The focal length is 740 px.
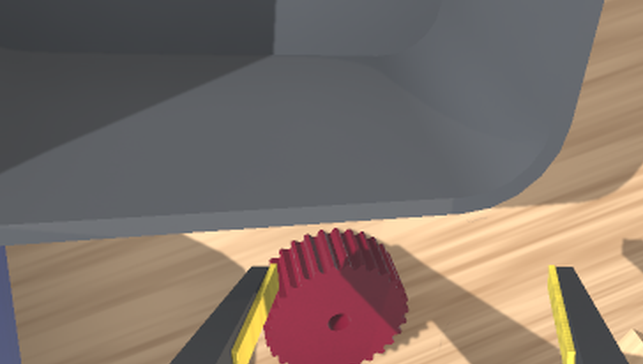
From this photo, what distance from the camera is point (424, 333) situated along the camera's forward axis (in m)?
0.265

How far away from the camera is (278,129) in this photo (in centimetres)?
16.0

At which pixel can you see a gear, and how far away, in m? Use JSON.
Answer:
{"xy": [334, 303], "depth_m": 0.224}

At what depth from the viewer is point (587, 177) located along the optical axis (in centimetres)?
24.1

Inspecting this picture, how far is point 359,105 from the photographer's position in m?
0.173

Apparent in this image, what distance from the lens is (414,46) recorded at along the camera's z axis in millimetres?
198
